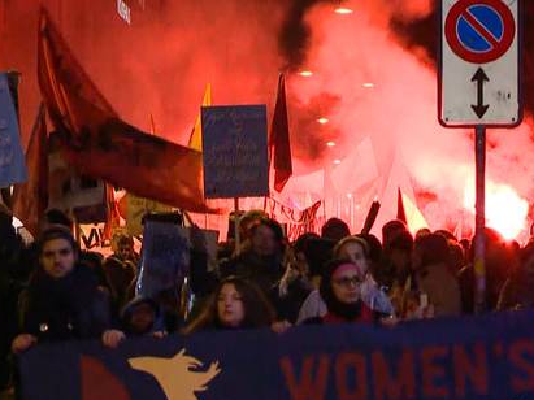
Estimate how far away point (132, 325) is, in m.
18.578
